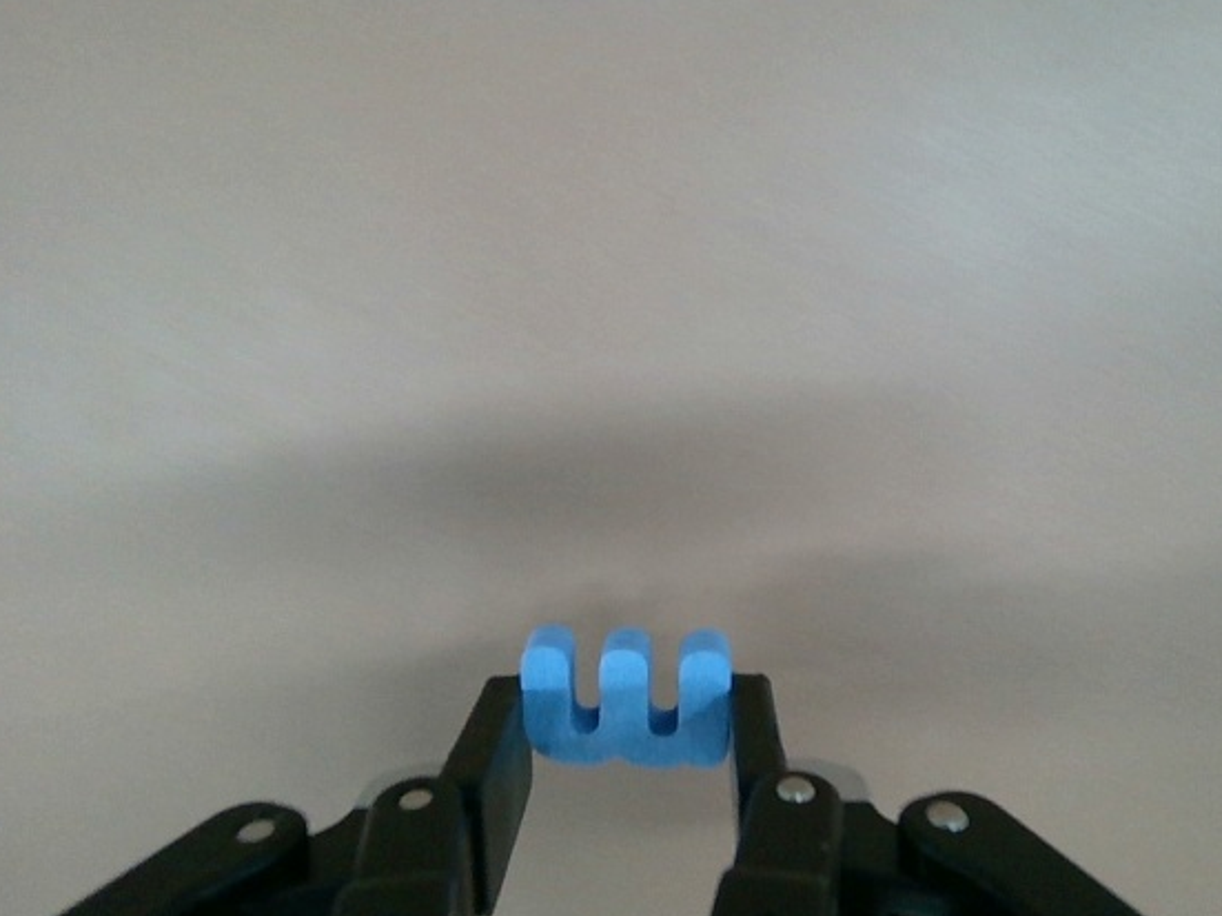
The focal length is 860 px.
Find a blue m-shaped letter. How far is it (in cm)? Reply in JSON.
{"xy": [624, 682], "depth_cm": 14.6}
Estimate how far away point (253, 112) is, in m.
0.214
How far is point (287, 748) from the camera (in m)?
0.227
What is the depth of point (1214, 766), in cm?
20.1
